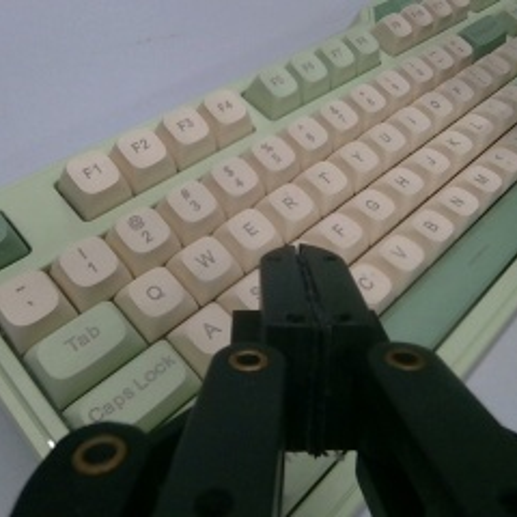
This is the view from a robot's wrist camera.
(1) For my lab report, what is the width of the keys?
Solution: roughly 16 mm
